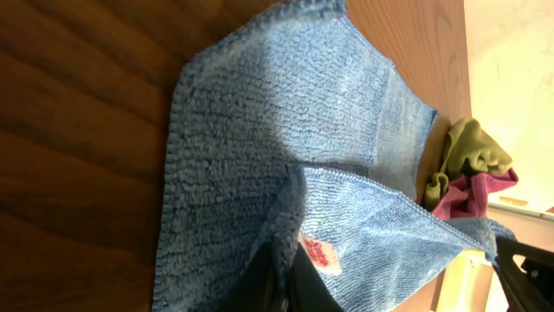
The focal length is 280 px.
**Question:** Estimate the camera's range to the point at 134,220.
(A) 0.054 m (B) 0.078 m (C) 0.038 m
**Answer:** B

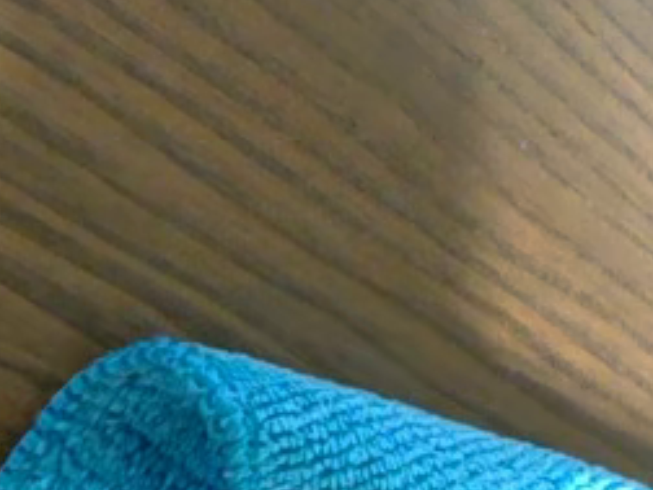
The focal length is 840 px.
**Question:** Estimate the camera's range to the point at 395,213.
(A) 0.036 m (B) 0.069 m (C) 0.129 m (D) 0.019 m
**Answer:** C

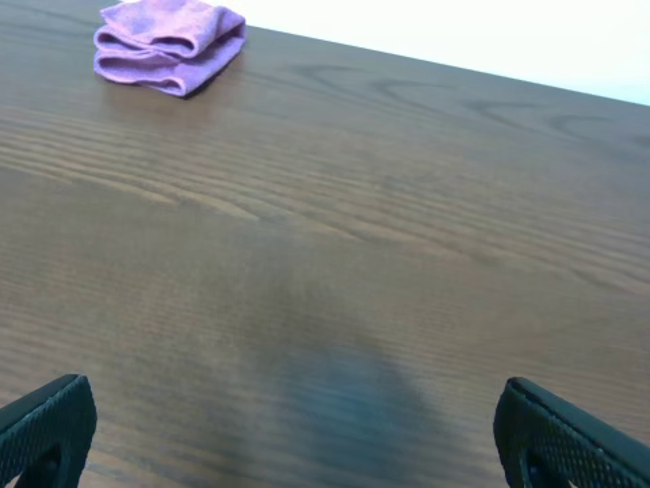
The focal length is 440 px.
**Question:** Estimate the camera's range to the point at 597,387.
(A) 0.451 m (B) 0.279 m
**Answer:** B

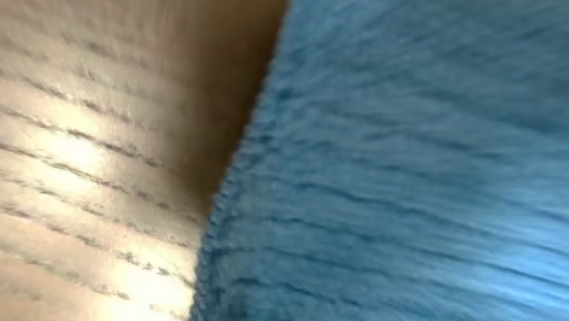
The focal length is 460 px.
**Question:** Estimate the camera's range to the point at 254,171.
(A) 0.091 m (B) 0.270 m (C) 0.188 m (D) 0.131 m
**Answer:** A

